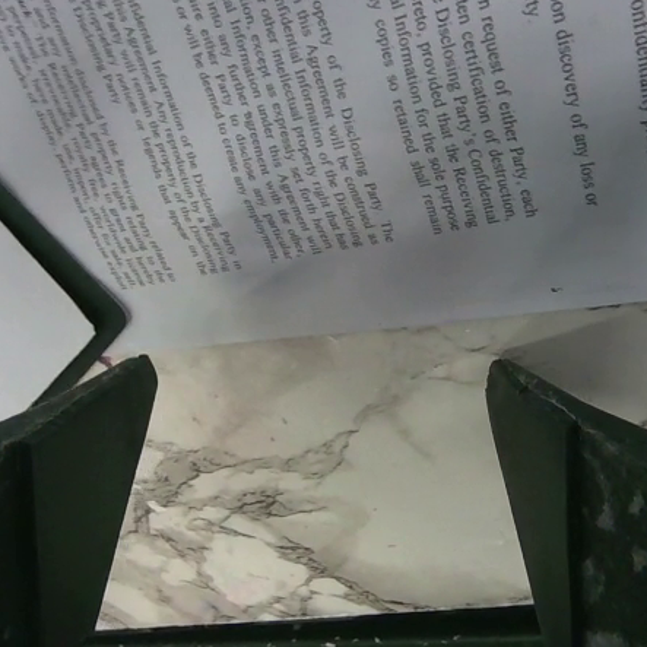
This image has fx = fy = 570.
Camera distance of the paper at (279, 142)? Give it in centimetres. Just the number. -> 14.2
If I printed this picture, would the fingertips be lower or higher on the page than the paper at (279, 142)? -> lower
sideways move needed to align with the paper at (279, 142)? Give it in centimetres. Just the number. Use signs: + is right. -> -0.9
